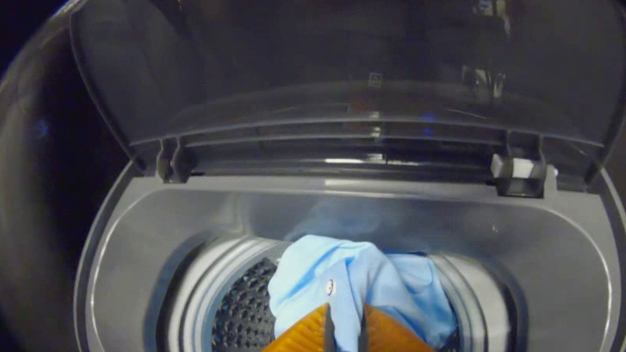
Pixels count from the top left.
Input: I need to know which is nearer the camera, pixel column 414, row 346 or pixel column 224, row 76. Return JSON.
Output: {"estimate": "pixel column 414, row 346"}
Input: how far behind pixel column 395, row 350, depth-wise, is pixel column 232, row 76? Answer in centimetres. Return JSON.
Output: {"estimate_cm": 4.9}
Input: how much farther is pixel column 233, row 74 compared to pixel column 366, row 348
Answer in centimetres. Return JSON.
Output: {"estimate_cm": 4.3}
Input: What depth would a depth sensor at the camera report for pixel column 342, row 350? Answer in centimetres. Return JSON.
Output: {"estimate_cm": 9.1}
Input: Between pixel column 233, row 74 and pixel column 224, row 76, what's the distance? Answer in centimetres. Return JSON.
Output: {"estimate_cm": 0.6}
